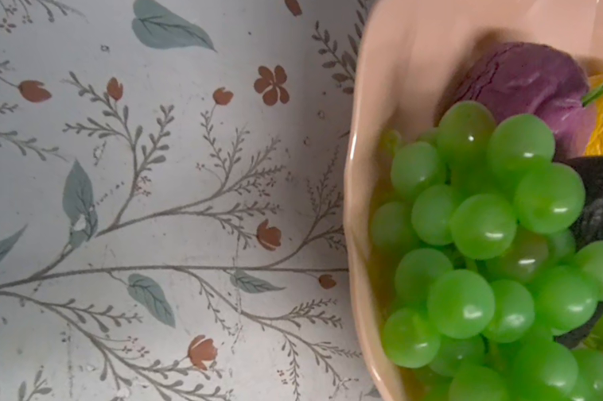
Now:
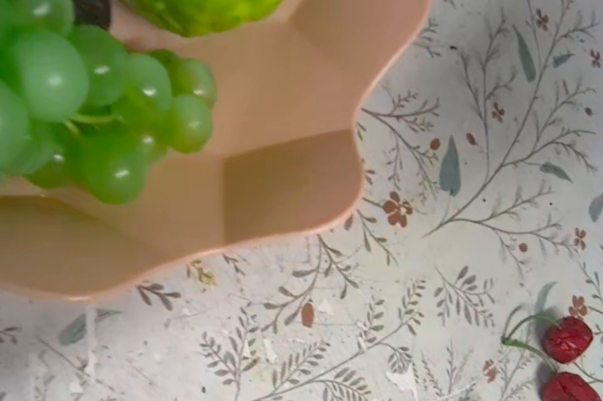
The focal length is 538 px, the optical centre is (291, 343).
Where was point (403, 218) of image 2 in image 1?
out of view
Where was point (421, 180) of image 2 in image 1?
out of view
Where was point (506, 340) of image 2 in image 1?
out of view
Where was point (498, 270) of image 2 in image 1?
out of view
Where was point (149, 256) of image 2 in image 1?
out of view
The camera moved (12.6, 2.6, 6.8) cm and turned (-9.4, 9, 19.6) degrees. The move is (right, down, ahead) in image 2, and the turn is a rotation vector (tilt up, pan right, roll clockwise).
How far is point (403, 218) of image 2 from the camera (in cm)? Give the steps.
In image 1: out of view, so can't triangulate
Depth ≈ 28.7 cm
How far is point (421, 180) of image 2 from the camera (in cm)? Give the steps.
In image 1: out of view, so can't triangulate
Depth ≈ 29.5 cm
